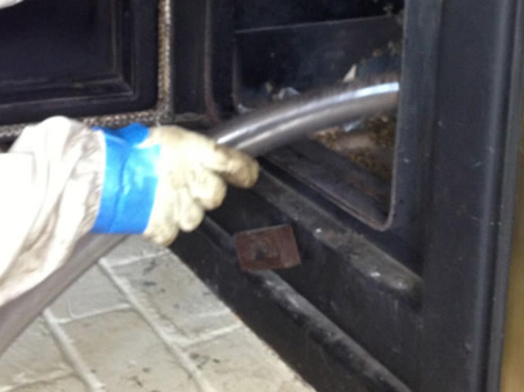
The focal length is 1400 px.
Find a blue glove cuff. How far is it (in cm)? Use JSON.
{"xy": [127, 181], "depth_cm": 128.0}
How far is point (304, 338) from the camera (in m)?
1.48
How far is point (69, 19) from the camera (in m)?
1.57
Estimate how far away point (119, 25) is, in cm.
160.3
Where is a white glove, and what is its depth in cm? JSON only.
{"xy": [165, 181], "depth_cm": 129.9}
